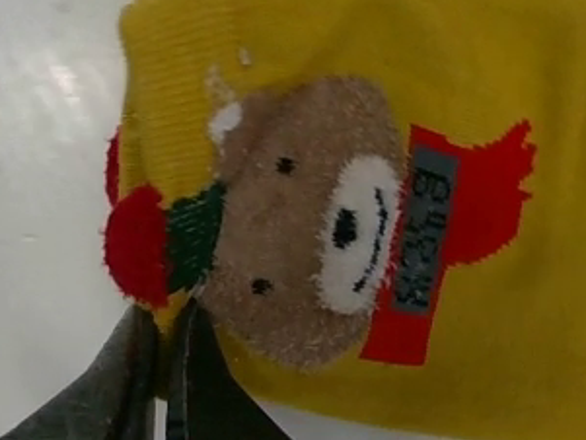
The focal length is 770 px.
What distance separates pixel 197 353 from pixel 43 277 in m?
0.054

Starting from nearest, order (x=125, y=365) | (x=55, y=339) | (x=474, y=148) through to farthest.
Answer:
(x=125, y=365), (x=474, y=148), (x=55, y=339)

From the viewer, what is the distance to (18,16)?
0.462 ft

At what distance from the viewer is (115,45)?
14.2 cm

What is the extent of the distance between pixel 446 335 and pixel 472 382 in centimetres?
1.2

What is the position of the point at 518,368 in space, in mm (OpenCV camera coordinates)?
(41, 27, 146)

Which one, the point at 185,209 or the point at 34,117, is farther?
the point at 34,117

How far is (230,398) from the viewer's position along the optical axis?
97 mm

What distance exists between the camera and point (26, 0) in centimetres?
14.0

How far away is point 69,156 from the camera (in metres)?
0.146

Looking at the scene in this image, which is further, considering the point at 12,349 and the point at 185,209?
the point at 12,349

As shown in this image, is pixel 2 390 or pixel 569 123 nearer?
pixel 569 123

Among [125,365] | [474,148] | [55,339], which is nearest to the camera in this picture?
[125,365]

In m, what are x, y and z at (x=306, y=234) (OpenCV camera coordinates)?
(0.002, 0.002, 0.129)

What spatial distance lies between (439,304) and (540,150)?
0.031m

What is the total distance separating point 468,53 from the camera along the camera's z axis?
0.426ft

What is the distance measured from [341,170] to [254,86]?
2.0cm

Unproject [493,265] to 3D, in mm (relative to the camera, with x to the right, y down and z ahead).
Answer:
(35, 8, 139)

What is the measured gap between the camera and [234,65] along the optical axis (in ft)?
0.400

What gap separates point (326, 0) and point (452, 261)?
0.050 metres

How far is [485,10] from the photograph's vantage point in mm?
130

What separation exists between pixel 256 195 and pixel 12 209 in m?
0.055

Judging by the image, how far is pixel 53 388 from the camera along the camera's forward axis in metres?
0.157
